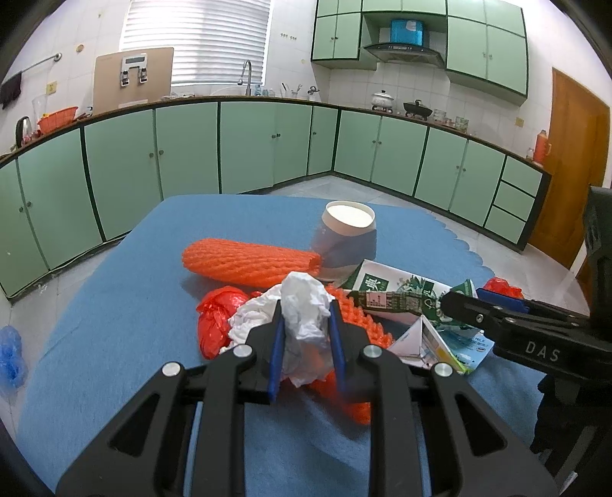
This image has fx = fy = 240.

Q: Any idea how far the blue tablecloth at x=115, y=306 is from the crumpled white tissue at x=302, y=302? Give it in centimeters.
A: 21.5
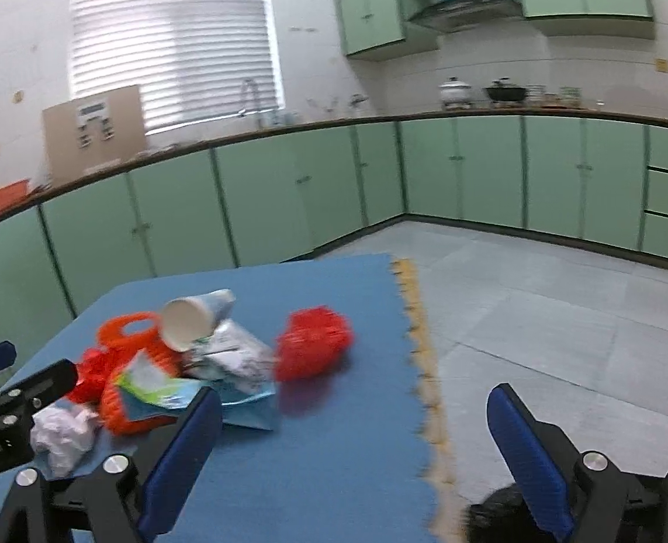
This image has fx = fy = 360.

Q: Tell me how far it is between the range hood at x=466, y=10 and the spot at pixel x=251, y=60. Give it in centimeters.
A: 146.4
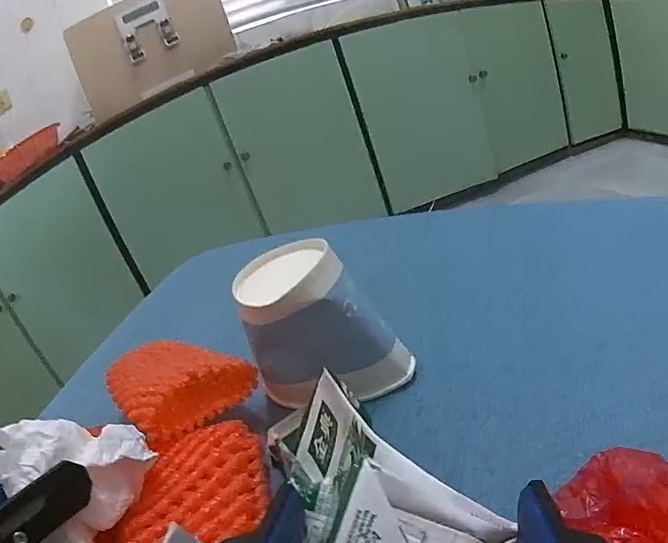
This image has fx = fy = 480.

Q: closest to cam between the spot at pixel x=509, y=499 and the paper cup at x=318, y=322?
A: spot at pixel x=509, y=499
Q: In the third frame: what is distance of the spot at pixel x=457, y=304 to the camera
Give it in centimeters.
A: 27.2
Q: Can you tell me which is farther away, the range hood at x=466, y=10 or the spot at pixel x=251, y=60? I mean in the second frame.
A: spot at pixel x=251, y=60
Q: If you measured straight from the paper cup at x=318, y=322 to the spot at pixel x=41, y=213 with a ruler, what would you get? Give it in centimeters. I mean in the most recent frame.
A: 140.9
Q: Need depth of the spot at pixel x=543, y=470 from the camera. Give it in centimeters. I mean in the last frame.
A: 15.3
